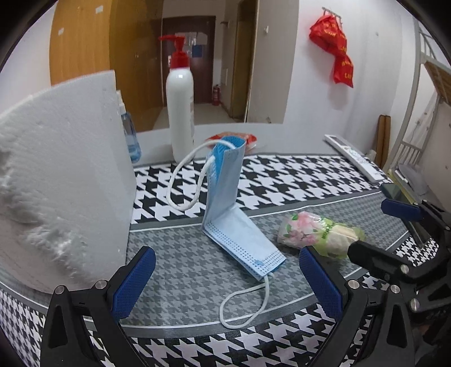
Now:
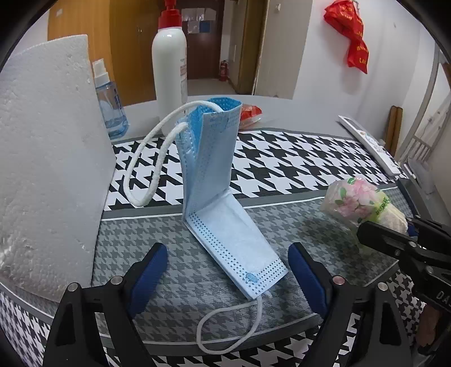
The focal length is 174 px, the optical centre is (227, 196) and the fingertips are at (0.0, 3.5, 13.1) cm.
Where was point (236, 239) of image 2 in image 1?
[244, 238]
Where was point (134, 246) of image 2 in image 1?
[162, 250]
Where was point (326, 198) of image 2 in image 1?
[313, 207]
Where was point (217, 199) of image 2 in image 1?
[227, 211]
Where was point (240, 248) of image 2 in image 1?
[248, 243]
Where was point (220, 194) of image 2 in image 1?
[229, 207]
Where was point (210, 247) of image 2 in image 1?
[226, 246]
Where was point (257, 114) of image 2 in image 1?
[252, 141]
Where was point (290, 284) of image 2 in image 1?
[289, 271]
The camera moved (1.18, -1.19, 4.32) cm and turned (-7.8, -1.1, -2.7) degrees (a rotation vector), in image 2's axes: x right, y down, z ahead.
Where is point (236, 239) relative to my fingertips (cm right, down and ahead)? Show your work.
Match in image 1: (244, 238)
Lens distortion: small
With the camera's turn undone = (244, 238) rotated by (7.8, 1.1, 2.7) degrees = (246, 214)
Shift in y = 214 - 239 = -25 px
Pixels from centre = 214 - 196 = 18 px
Depth = (focal length · move down - pixels from centre · move ahead) / shift = (174 · (-1.19) - 18 · 4.32) / (-25) = (-207.06 - 77.76) / (-25) = -284.82 / (-25) = 11.4 cm
Right of the camera = (x - centre x) · depth / focal length = (236 - 227) · 11.4 / 174 = 0.6 cm
Down from the camera = (y - centre y) · depth / focal length = (239 - 196) · 11.4 / 174 = 2.8 cm
From the fingertips = (right, down, depth) - fingertips = (0.6, 2.8, 11.4) - (0.0, 3.5, 13.1) = (0.6, -0.7, -1.7) cm
Is that point where the fingertips would close? maybe
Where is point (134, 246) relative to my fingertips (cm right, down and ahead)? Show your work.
Match in image 1: (162, 250)
Lens distortion: too large to triangulate
Depth by eye ≈ 12.2 cm
Right of the camera ≈ -7.4 cm
Down from the camera ≈ 4.0 cm
From the fingertips = (right, down, depth) - fingertips = (-7.4, 4.0, 12.2) - (0.0, 3.5, 13.1) = (-7.4, 0.5, -0.9) cm
Is that point where the fingertips would close? no
